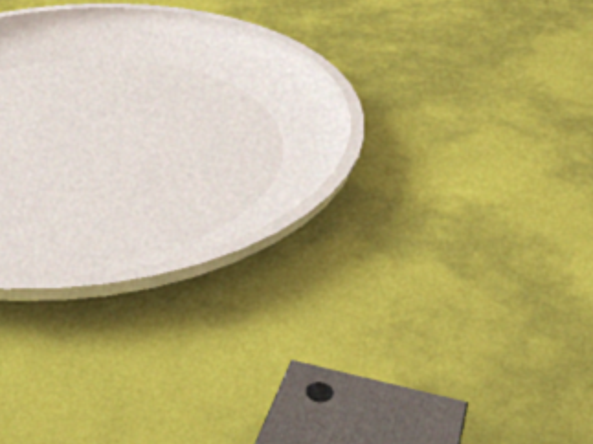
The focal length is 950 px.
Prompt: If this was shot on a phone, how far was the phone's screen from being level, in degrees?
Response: ~56 degrees

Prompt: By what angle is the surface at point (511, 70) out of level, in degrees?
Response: ~0 degrees

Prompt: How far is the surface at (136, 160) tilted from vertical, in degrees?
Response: ~90 degrees

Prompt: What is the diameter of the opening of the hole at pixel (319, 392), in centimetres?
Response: ~0.6 cm

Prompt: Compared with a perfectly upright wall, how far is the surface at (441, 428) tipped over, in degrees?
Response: ~90 degrees

